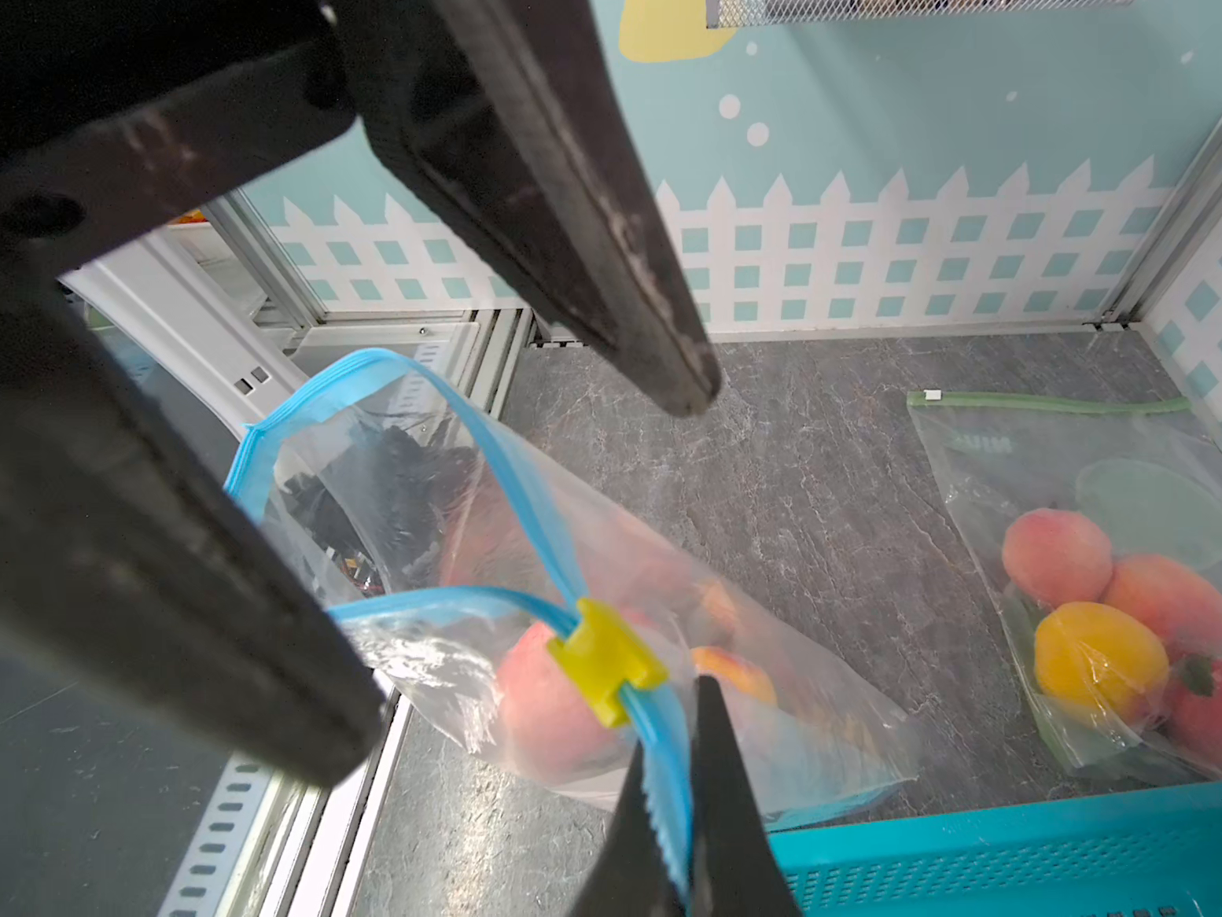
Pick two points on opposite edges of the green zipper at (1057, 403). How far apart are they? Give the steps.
Actual size ~ 26.7 cm
Edges: (906, 400), (1189, 407)
Apparent size = sqrt((1189 - 906)**2 + (407 - 400)**2) = 283 px
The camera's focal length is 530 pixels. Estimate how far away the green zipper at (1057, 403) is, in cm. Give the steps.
Depth = focal length * actual size / apparent size = 530 * 26.7 / 283 = 50.0 cm
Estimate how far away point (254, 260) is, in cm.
61.3
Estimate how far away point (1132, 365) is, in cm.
55.9
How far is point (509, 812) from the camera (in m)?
0.366
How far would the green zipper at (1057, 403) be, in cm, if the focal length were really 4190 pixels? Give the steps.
Depth = focal length * actual size / apparent size = 4190 * 26.7 / 283 = 395.3 cm
